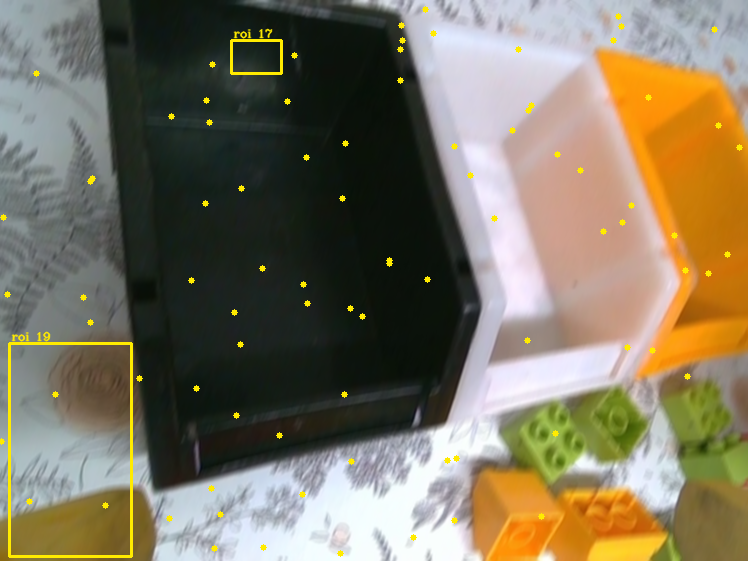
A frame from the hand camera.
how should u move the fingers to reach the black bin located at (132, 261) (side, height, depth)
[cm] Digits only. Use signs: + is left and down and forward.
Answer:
(8.1, -1.9, 7.5)
